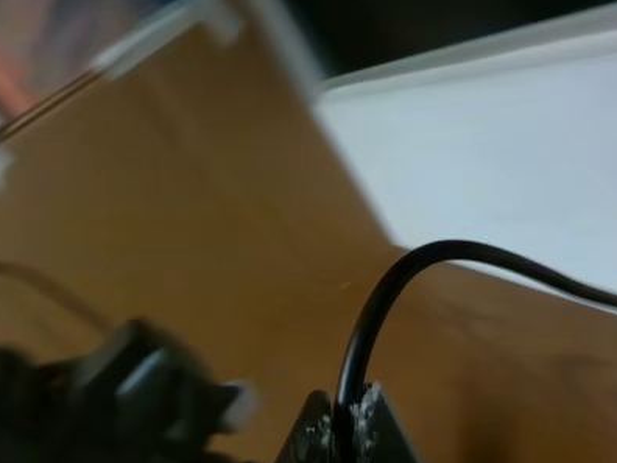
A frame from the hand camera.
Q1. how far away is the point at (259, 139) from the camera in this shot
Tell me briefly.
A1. 94.1 cm from the camera.

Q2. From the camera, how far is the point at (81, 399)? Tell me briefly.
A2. Around 30.8 cm.

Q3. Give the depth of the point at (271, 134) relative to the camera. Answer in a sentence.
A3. It's 94.7 cm away.

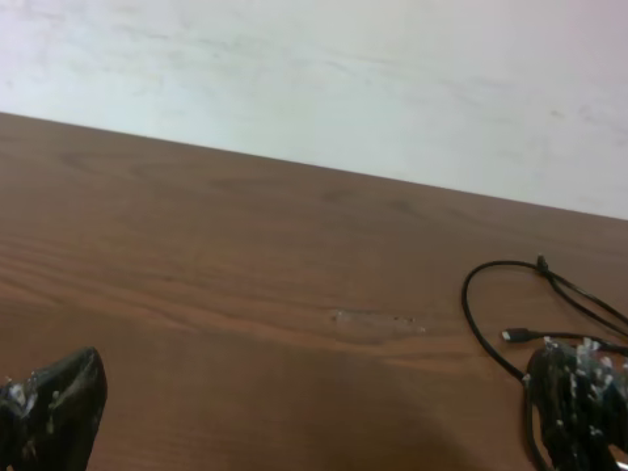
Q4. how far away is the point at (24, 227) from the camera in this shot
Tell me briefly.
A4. 38.7 cm from the camera.

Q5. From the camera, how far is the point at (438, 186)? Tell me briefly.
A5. Around 61.5 cm.

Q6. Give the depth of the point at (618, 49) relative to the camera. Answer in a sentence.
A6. It's 50.9 cm away.

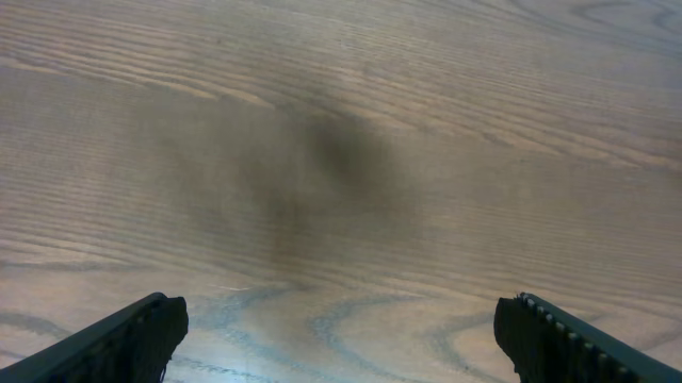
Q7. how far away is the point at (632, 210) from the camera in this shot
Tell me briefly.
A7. 40.1 cm from the camera.

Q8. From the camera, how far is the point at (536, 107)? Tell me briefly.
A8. Around 42.9 cm.

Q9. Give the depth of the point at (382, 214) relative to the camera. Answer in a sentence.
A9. It's 35.4 cm away.

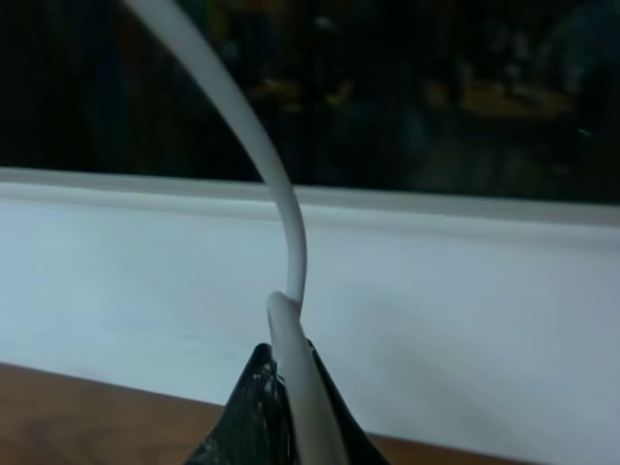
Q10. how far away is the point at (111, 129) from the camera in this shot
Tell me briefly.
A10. 57.9 cm from the camera.

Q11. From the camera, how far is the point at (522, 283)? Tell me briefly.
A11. Around 48.2 cm.

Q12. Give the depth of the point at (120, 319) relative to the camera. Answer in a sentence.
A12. It's 61.4 cm away.

